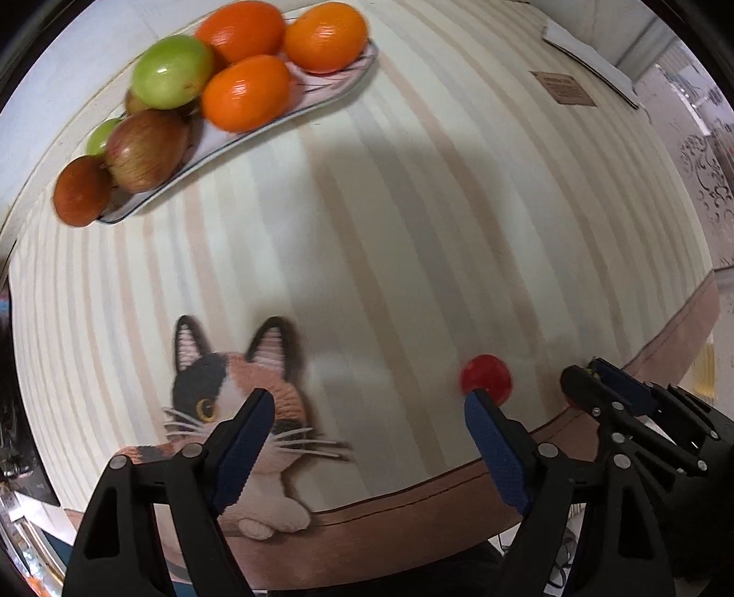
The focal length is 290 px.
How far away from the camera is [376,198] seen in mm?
169

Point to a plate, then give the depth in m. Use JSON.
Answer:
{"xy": [328, 95], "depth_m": 0.163}

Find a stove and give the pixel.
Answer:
(1, 369)

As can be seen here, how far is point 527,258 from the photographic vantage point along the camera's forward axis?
0.528 feet

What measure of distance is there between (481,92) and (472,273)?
161 mm

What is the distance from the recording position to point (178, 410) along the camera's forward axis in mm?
158

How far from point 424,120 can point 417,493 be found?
0.251 metres

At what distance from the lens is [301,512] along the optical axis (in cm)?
14.7

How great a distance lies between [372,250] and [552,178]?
0.148 m

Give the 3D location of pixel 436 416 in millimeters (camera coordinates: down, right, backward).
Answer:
(68, 40, -152)

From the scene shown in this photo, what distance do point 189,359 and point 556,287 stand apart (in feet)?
0.807

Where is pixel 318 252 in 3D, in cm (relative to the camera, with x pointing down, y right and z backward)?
(-2.7, -2.8, -16.6)

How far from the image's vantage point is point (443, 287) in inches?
6.34

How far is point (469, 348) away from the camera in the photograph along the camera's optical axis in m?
0.156

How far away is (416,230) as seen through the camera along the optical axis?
0.543 feet

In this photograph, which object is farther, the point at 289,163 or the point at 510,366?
the point at 289,163

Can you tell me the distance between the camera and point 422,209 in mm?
167
